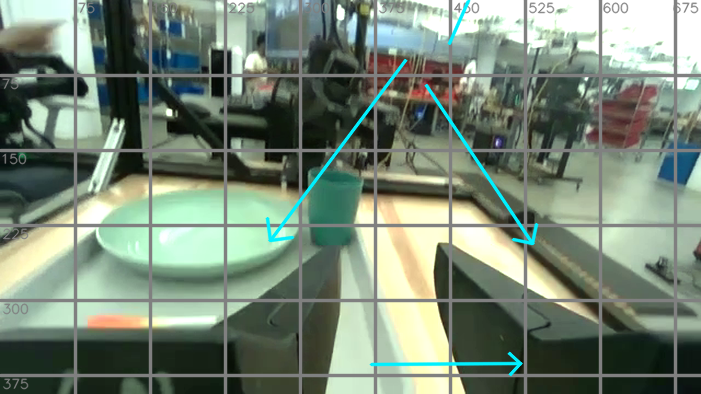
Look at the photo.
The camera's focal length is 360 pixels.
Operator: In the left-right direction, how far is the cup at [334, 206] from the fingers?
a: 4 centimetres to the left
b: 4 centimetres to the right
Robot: a
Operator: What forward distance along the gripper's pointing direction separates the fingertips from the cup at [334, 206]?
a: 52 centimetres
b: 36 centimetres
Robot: b
